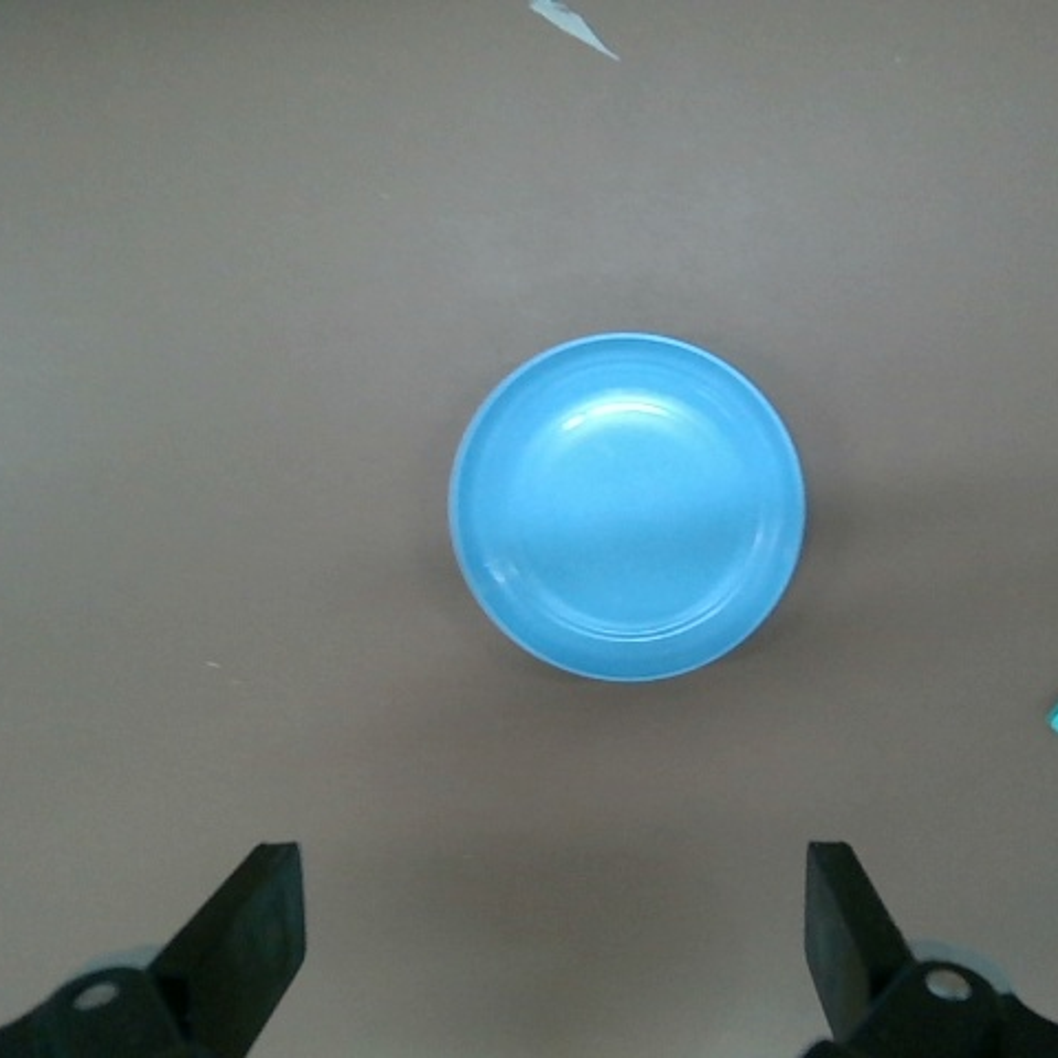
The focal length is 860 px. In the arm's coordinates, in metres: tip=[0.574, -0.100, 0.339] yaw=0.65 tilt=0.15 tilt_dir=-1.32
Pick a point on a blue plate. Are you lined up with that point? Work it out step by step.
Blue plate: pixel (631, 490)
Spot straight below the gripper: (626, 515)
Gap right in the picture: about 0.004 m
Gap up in the picture: about 0.015 m
Picture right, in the arm's axes = (cos(yaw), sin(yaw)) = (cos(0.65), sin(0.65)) = (0.796, 0.605)
Picture up, in the arm's axes = (-sin(yaw), cos(yaw)) = (-0.605, 0.796)
Move = gap right * picture right + gap up * picture up = 0.004 * (0.796, 0.605) + 0.015 * (-0.605, 0.796) = (-0.006, 0.014) m
New position = tip + move = (0.574, -0.100) + (-0.006, 0.014) = (0.568, -0.086) m
Length of the move = sqrt((-0.006)^2 + 0.014^2) = 0.015 m
Lined up (within 0.02 m)? 0.015 < 0.02, so yes
